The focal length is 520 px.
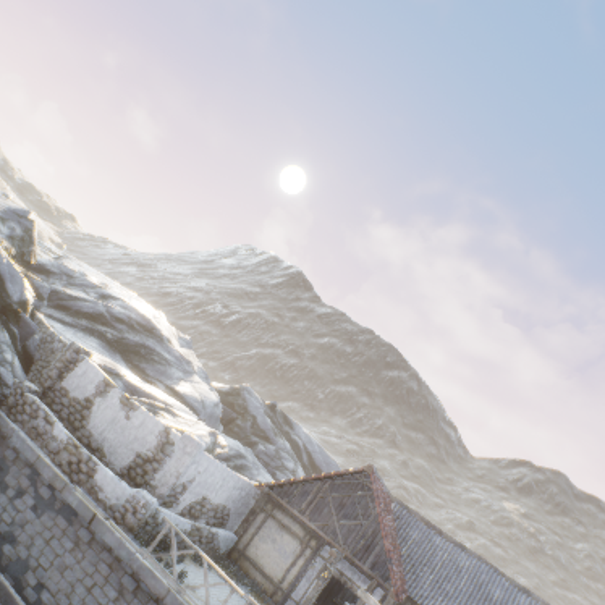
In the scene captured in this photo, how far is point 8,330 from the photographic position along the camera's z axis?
61.2ft

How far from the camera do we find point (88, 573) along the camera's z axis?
13216 millimetres

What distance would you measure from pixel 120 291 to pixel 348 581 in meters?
23.6

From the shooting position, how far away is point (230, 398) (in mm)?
39235

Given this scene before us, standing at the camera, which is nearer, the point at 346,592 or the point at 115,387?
the point at 115,387

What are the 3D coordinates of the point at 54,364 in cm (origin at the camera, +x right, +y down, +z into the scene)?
(-906, 235, 1815)

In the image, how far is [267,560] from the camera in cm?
1802

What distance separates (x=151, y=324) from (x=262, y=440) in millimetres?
11861

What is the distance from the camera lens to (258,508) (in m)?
19.0

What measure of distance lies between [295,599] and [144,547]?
6.46 m

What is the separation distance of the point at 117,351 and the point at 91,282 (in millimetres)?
5450

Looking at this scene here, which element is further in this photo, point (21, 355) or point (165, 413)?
point (165, 413)

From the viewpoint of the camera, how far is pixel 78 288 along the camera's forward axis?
29.3m

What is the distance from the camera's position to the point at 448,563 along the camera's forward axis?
2209 centimetres

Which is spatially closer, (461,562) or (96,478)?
(96,478)

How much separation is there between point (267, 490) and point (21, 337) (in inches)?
433

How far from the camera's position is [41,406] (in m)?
16.5

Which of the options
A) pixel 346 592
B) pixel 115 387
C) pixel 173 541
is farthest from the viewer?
pixel 346 592

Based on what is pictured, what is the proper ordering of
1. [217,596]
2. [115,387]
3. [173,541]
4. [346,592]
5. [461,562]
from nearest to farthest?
[173,541]
[217,596]
[115,387]
[346,592]
[461,562]

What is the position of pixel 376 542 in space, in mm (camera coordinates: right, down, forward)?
(2506, 8362, 17321)

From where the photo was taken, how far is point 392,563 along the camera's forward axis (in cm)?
1638

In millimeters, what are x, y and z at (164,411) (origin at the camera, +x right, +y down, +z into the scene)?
(-6285, 5047, 22658)

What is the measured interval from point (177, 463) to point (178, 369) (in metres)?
16.8
